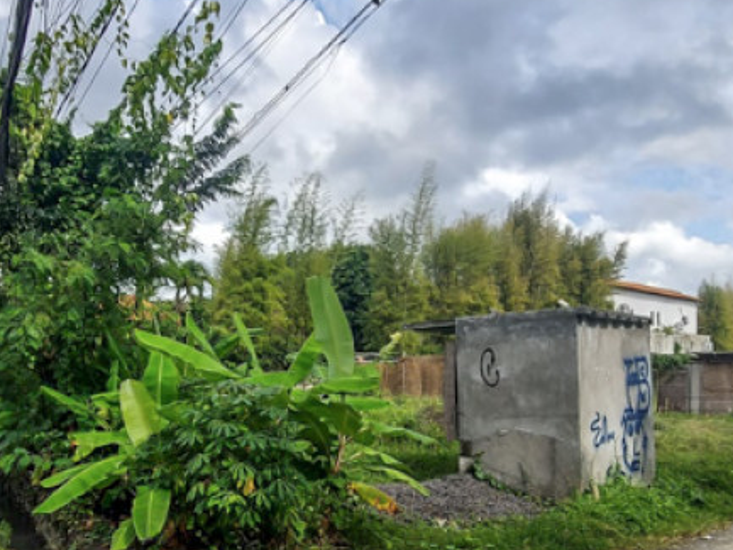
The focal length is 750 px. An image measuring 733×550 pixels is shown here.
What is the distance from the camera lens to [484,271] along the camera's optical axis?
95.9 ft

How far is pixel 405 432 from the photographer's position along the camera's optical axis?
552 centimetres

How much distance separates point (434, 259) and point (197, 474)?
2538 cm

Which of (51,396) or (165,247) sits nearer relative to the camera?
(51,396)

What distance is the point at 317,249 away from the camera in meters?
27.5

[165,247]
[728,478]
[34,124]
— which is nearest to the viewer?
[165,247]

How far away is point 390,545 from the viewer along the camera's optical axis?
4959 mm

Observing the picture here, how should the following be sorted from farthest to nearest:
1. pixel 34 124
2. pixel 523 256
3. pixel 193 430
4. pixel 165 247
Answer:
pixel 523 256 > pixel 34 124 > pixel 165 247 > pixel 193 430

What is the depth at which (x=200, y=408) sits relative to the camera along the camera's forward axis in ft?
15.2

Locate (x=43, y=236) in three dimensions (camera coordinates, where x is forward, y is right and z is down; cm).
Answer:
(780, -345, -40)

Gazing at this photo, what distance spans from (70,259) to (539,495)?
16.1ft

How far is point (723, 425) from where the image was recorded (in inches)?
703

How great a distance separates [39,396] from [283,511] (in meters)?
3.26

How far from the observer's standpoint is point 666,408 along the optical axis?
79.7 feet

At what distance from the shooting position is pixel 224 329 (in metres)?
7.72

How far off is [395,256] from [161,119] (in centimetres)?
1971

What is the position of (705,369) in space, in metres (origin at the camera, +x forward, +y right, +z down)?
(23.76, 10.12, 2.99)

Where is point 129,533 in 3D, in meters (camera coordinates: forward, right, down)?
(4.38, -1.47, 1.60)

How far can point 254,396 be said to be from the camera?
183 inches

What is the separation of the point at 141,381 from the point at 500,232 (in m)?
27.2

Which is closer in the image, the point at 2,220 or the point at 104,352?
the point at 104,352

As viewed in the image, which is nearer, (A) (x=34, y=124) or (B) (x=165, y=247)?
(B) (x=165, y=247)

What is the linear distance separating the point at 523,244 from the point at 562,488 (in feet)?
86.2
